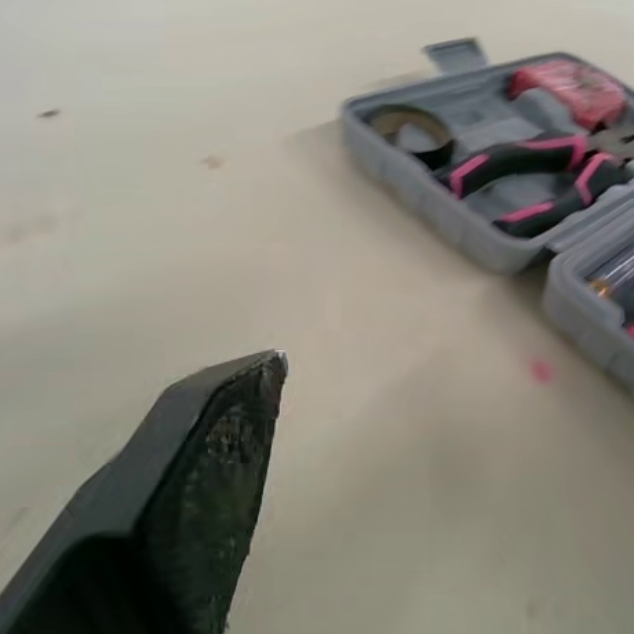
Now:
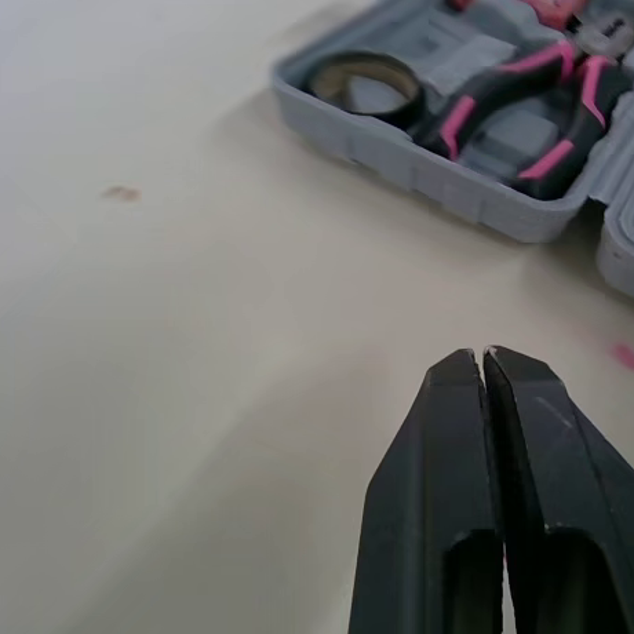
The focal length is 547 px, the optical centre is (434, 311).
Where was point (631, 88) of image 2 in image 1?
[624, 183]
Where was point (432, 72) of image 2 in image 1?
[466, 134]
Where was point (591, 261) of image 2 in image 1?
[540, 295]
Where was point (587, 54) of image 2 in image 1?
[599, 150]
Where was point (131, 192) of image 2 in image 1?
[217, 163]
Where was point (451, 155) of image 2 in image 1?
[454, 192]
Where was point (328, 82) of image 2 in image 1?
[386, 123]
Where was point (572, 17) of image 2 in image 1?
[601, 123]
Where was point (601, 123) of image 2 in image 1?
[585, 199]
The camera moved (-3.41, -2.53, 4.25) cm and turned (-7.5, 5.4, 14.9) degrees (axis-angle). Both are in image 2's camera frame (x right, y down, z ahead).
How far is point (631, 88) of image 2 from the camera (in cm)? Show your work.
Match in image 1: (624, 183)
Lens distortion: small
Without the rotation = (624, 183) rotated by (7.5, -5.4, -14.9) degrees = (527, 70)
Disparity in x = 527 − 631 = -104 px
Pixels from centre = 527 − 434 = 93 px
Depth = (focal length × move right − pixels from centre × move ahead) ÷ disparity = (547 × (-3.41) − 93 × 4.25) ÷ (-104) = (-1865.27 − 395.25) ÷ (-104) = -2260.52 ÷ (-104) = 21.7 cm
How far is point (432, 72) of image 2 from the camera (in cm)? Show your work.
Match in image 1: (466, 134)
Lens distortion: small
Without the rotation = (466, 134) rotated by (7.5, -5.4, -14.9) degrees = (356, 55)
Disparity in x = 356 − 432 = -76 px
Pixels from centre = 356 − 434 = -78 px
Depth = (focal length × move right − pixels from centre × move ahead) ÷ disparity = (547 × (-3.41) − (-78) × 4.25) ÷ (-76) = (-1865.27 − (-331.5)) ÷ (-76) = -1533.77 ÷ (-76) = 20.2 cm
